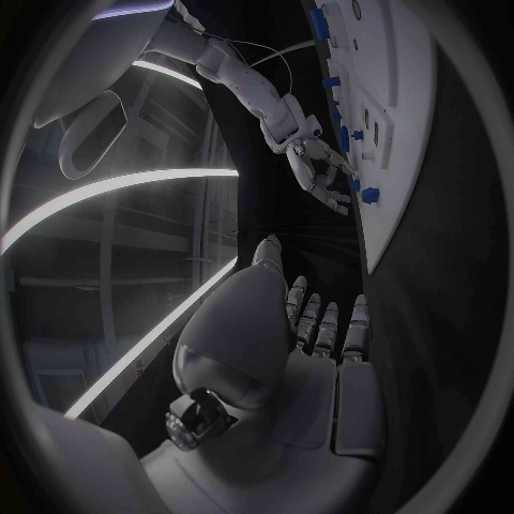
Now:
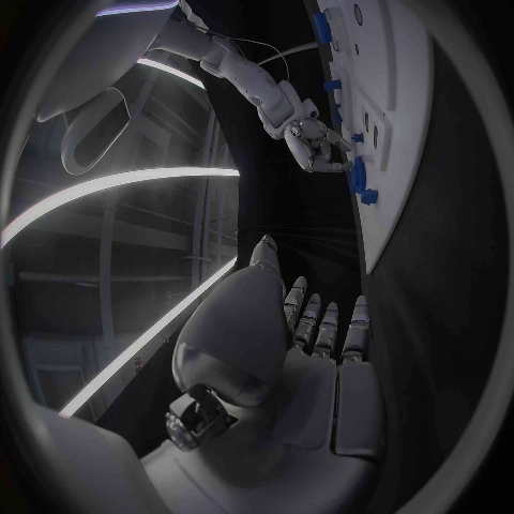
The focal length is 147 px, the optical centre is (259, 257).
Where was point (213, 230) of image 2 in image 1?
[213, 231]
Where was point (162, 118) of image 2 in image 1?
[160, 120]
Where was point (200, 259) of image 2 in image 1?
[201, 260]
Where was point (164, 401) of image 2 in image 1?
[165, 403]
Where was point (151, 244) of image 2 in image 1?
[151, 246]
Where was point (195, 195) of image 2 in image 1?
[194, 196]
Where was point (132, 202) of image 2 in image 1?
[131, 205]
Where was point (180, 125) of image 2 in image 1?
[178, 127]
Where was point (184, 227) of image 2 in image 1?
[184, 229]
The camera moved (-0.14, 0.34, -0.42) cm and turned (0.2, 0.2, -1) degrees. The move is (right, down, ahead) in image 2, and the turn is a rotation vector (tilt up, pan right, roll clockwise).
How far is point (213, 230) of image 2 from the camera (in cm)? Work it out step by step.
In image 1: (213, 231)
Lens distortion: small
Without the rotation = (213, 231) rotated by (-0.2, -0.2, 1) degrees = (213, 231)
Disparity in y = 231 − 230 = 1 px, too small to triangulate
Depth by eye ≈ 254.5 cm
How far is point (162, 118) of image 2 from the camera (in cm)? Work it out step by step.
In image 1: (160, 120)
Lens distortion: too large to triangulate
Depth by eye ≈ 174.1 cm
